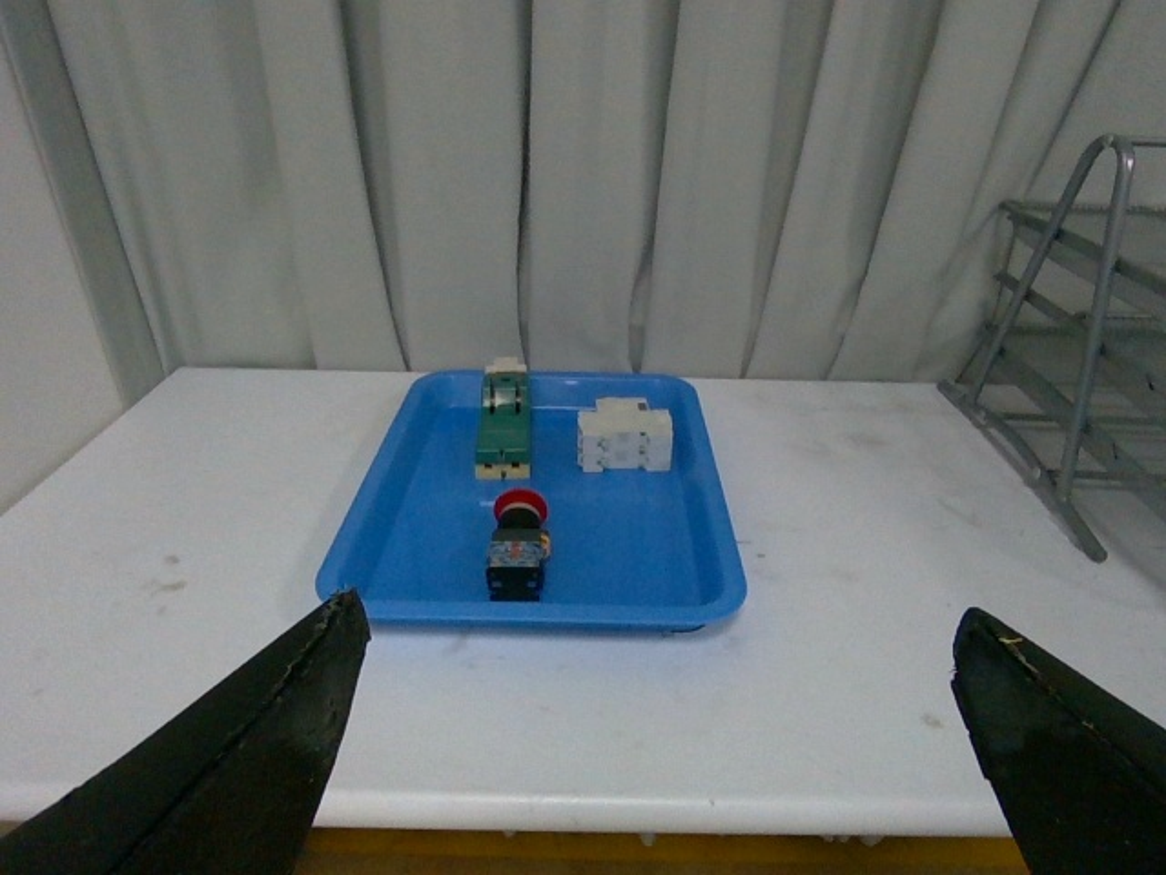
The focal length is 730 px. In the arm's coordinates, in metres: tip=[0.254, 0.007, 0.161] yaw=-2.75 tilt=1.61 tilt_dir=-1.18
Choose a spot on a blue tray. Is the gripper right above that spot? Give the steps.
Blue tray: at (645, 556)
Where the gripper would land: below the image
Gap right in the image ≈ 0.043 m
Gap up in the image ≈ 0.339 m
Image right, in the arm's axes = (cos(yaw), sin(yaw)) = (cos(-2.75), sin(-2.75)) = (-0.924, -0.382)
Image up, in the arm's axes = (-sin(yaw), cos(yaw)) = (0.382, -0.924)
Move = gap right × image right + gap up × image up = 0.043 × (-0.924, -0.382) + 0.339 × (0.382, -0.924) = (0.090, -0.330) m
Target = tip + move = (0.254, 0.007) + (0.090, -0.330) = (0.344, -0.323) m
Distance to move = √(0.090² + (-0.330)²) = 0.342 m
Lined up (within 0.02 m)? 0.342 ≥ 0.02, so no
